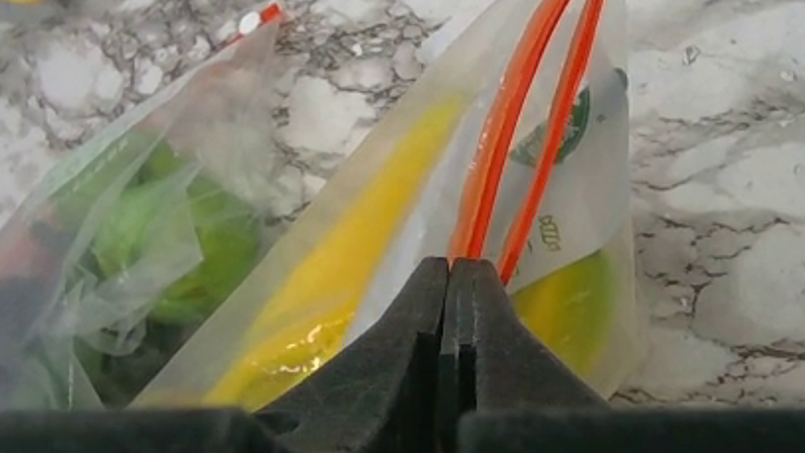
Looking down the gripper's axis, the fingertips are behind the bag at (139, 232) by 4.2 inches.
The horizontal offset in the image from the tool tip to the bag at (139, 232) is 5.3 inches left.
